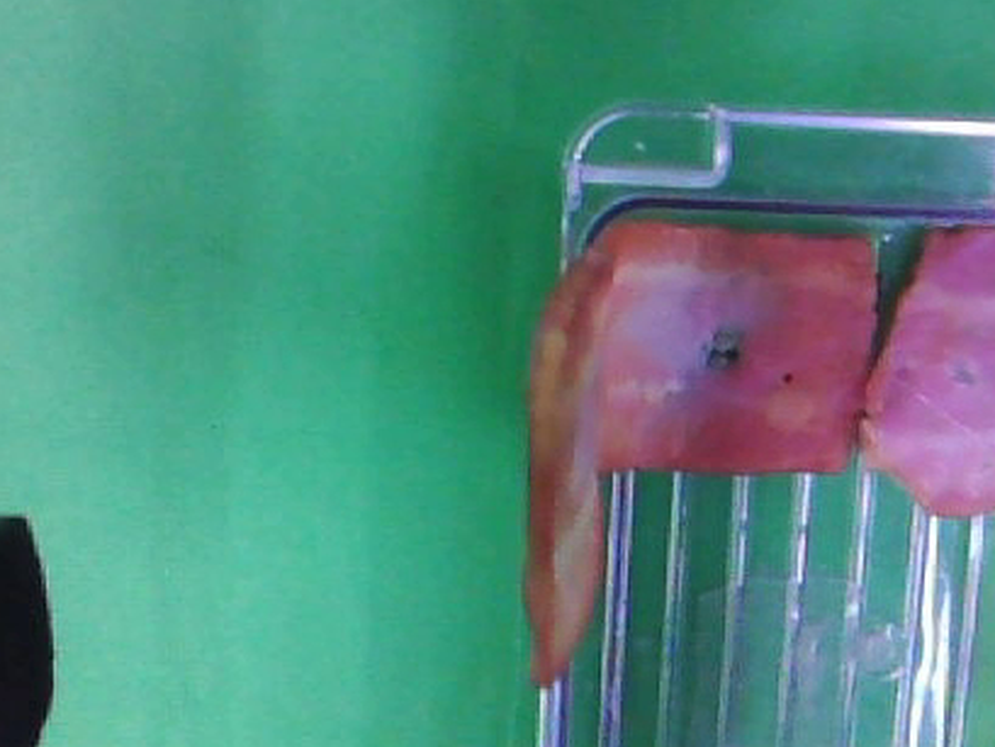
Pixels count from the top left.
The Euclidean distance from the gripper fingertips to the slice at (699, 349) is 9.4 cm.
